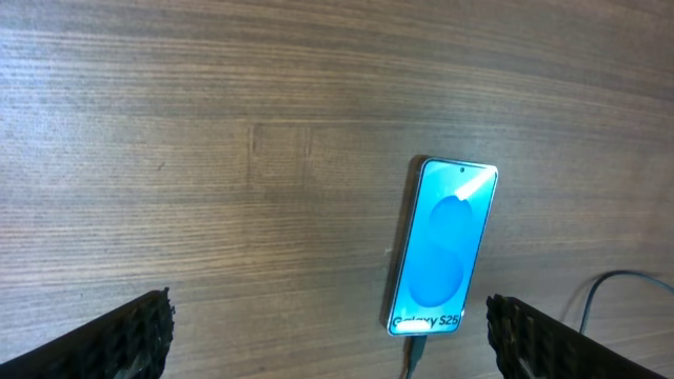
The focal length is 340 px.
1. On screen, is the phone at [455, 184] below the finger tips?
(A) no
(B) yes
A
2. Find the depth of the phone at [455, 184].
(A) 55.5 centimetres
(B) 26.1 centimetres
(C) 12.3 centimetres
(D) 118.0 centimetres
B
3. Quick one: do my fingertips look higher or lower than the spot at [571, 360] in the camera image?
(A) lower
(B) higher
B
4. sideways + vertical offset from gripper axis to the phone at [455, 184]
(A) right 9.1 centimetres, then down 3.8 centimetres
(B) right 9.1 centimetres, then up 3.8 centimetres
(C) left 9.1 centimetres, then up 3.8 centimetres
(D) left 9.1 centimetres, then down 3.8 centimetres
A
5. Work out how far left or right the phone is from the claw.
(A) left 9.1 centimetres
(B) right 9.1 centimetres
B
